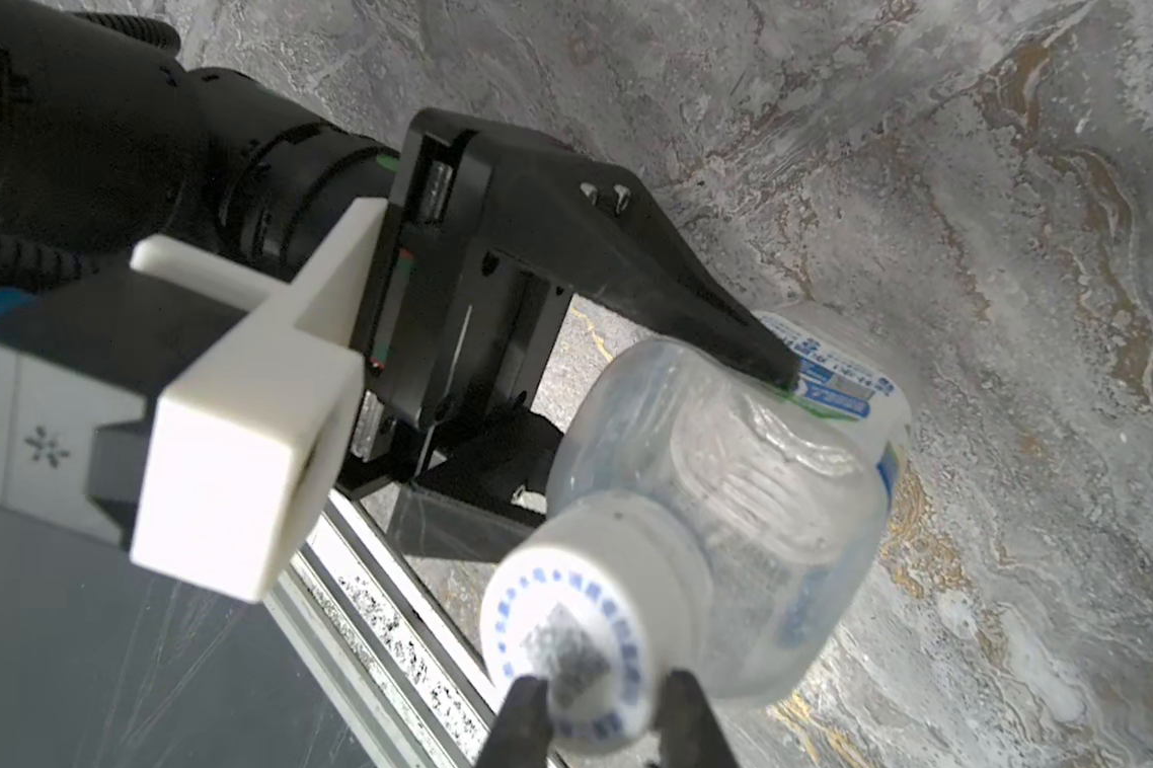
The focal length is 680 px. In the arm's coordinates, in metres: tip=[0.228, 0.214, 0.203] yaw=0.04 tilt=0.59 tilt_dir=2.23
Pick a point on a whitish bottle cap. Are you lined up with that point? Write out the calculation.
Whitish bottle cap: pixel (592, 616)
Spot straight below the gripper: (610, 716)
Offset right in the image: about 0.000 m
Offset up in the image: about 0.015 m
Image right, in the arm's axes = (cos(yaw), sin(yaw)) = (cos(0.04), sin(0.04)) = (0.999, 0.040)
Image up, in the arm's axes = (-sin(yaw), cos(yaw)) = (-0.040, 0.999)
Move = offset right * image right + offset up * image up = 0.000 * (0.999, 0.040) + 0.015 * (-0.040, 0.999) = (-0.001, 0.015) m
New position = tip + move = (0.228, 0.214) + (-0.001, 0.015) = (0.227, 0.229) m
Distance to move = sqrt((-0.001)^2 + 0.015^2) = 0.015 m
Lined up (within 0.02 m)? 0.015 < 0.02, so yes
